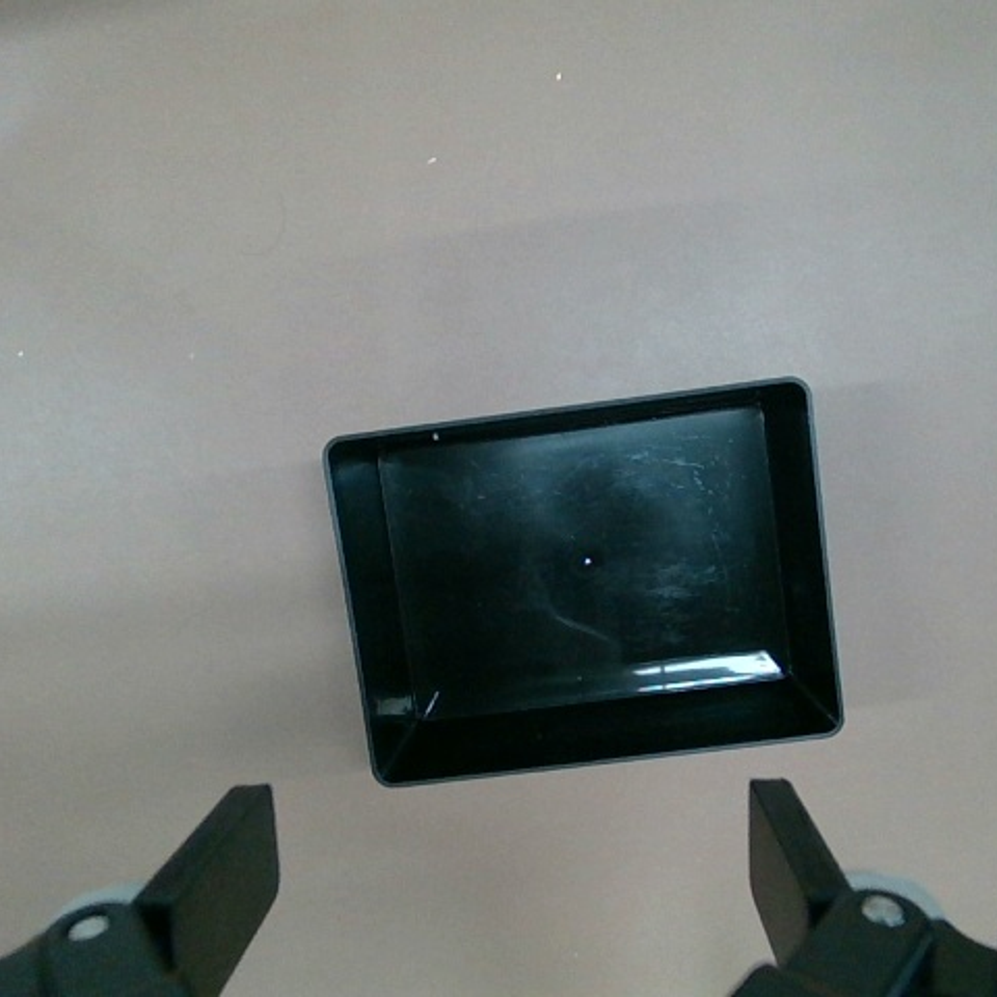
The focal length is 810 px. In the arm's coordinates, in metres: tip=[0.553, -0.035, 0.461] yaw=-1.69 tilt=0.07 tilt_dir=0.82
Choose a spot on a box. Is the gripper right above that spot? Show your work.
Box: pixel (819, 559)
Spot straight below the gripper: (581, 534)
Gap right in the picture: about 0.166 m
Gap up in the picture: about -0.011 m
Picture right, in the arm's axes = (cos(yaw), sin(yaw)) = (cos(-1.69), sin(-1.69)) = (-0.119, -0.993)
Picture up, in the arm's axes = (-sin(yaw), cos(yaw)) = (0.993, -0.119)
Move = gap right * picture right + gap up * picture up = 0.166 * (-0.119, -0.993) + (-0.011) * (0.993, -0.119) = (-0.031, -0.164) m
Goal = tip + move = (0.553, -0.035) + (-0.031, -0.164) = (0.522, -0.199) m
Length of the move = sqrt((-0.031)^2 + (-0.164)^2) = 0.167 m
Lined up (within 0.02 m)? 0.167 >= 0.02, so no
